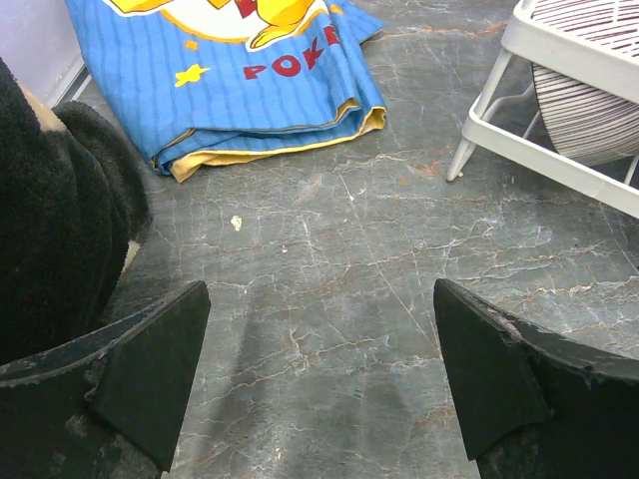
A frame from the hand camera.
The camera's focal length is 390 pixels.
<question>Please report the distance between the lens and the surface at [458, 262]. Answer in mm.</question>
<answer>219 mm</answer>
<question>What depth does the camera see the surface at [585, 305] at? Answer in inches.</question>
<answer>8.1 in</answer>
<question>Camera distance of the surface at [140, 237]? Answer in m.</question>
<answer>0.223 m</answer>
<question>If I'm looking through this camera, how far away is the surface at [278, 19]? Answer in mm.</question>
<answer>292 mm</answer>
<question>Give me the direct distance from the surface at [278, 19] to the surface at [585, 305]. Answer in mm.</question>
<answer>280 mm</answer>
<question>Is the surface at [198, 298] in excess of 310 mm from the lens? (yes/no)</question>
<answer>no</answer>
